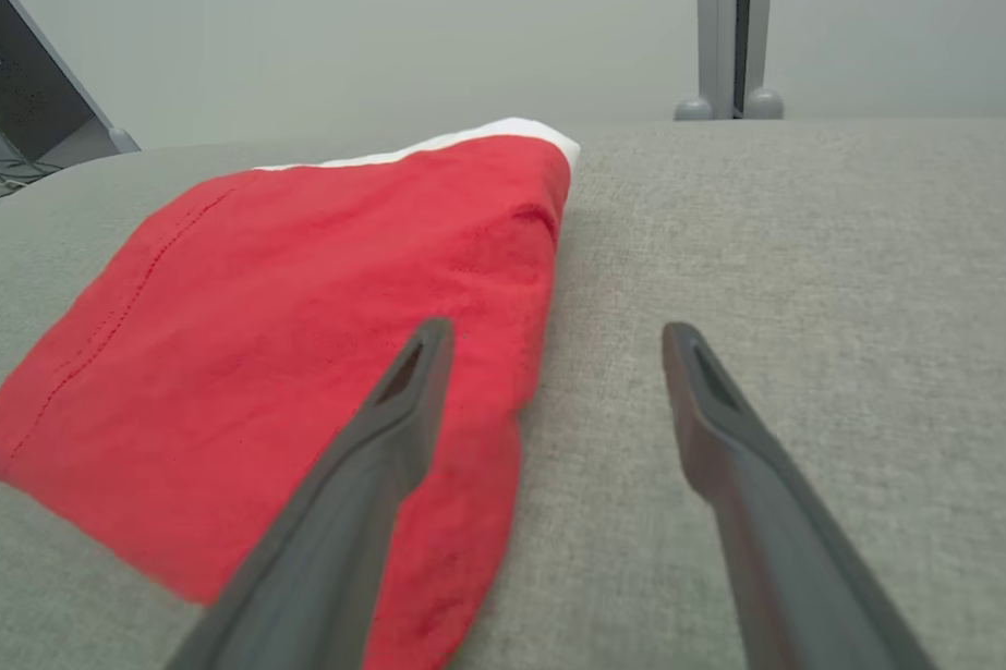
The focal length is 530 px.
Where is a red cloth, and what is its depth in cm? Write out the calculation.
Location: (172, 403)
Endpoints: (183, 596), (454, 135)
Size in pixels = sqrt((454 - 183)^2 + (596 - 135)^2) = 535 px
Physical size: about 16.0 cm
Depth = focal length * physical size / size in pixels = 530 * 16.0 / 535 = 15.9 cm
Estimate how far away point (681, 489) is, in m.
0.13
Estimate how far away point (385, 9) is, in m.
0.58
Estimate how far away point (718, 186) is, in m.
0.23
